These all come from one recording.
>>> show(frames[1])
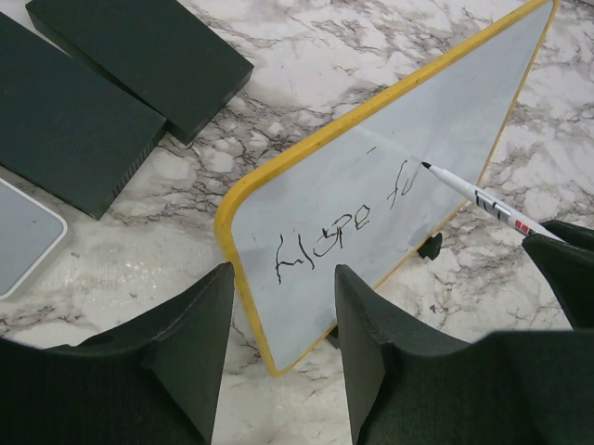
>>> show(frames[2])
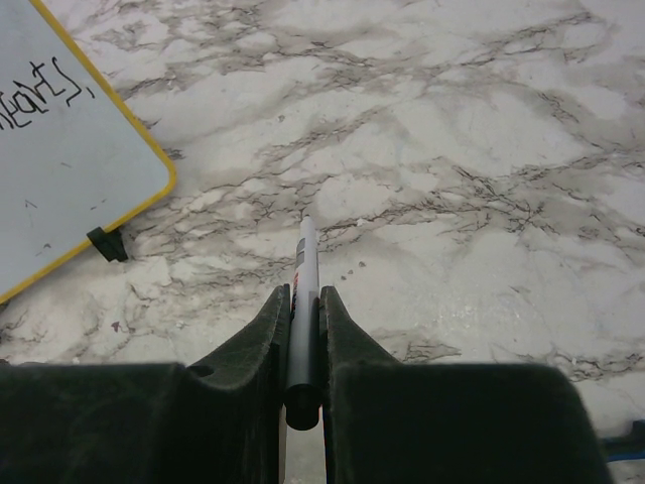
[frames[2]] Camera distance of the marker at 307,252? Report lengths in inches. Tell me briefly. Close to 6.9 inches.
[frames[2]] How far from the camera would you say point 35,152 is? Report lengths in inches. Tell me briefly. Around 12.0 inches.
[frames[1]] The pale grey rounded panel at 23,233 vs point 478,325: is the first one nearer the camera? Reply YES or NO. YES
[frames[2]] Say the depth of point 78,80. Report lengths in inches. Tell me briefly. Close to 11.6 inches.
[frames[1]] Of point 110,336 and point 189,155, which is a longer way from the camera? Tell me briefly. Point 189,155 is further.
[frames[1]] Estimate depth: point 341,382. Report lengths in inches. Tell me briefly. Point 341,382 sits about 13.1 inches away.
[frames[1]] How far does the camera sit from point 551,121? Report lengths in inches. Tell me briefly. Approximately 20.9 inches.
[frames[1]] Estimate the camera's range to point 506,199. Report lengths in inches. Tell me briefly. Somewhere near 18.1 inches.
